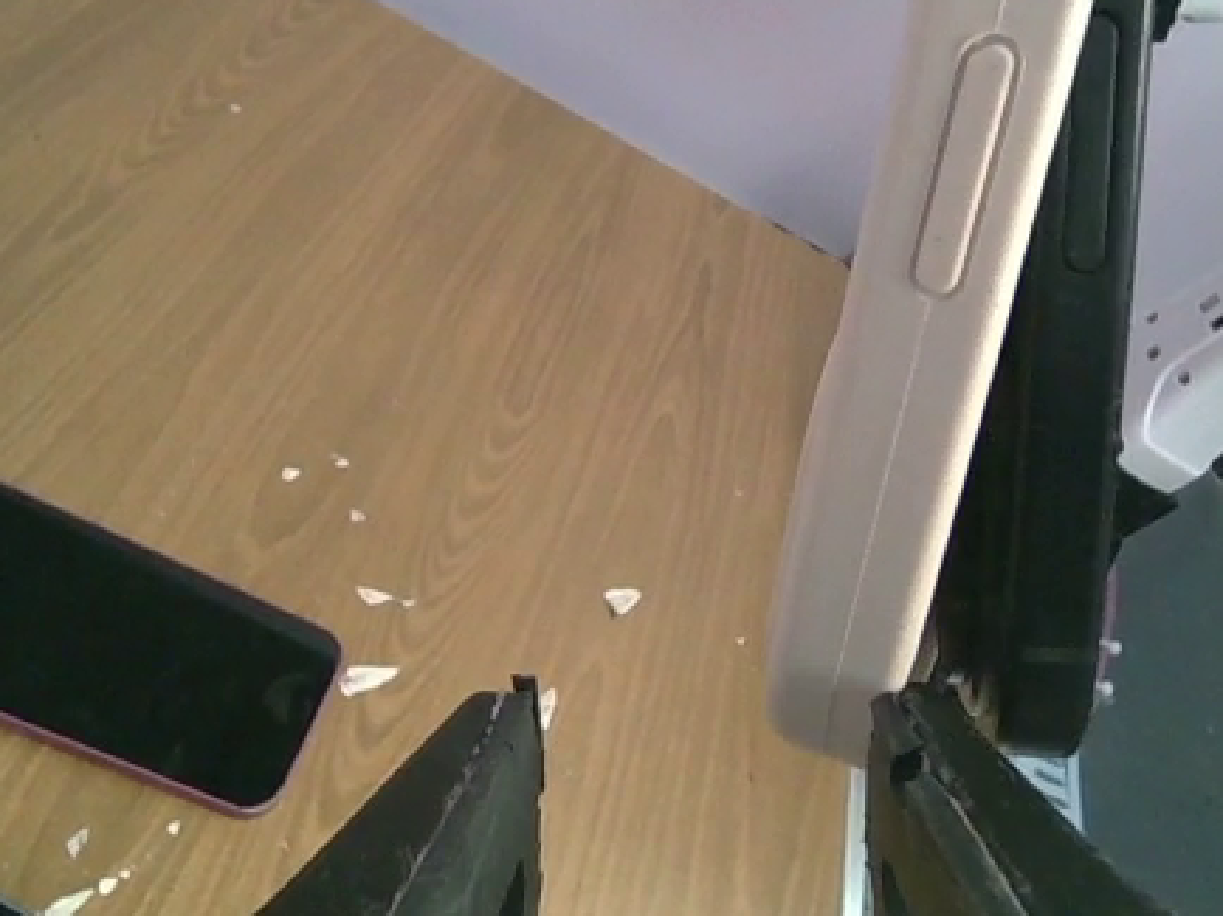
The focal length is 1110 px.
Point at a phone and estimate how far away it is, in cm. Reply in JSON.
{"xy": [7, 607], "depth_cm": 35.2}
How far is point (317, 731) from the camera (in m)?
0.38
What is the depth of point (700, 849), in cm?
42.6
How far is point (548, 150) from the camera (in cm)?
67.4
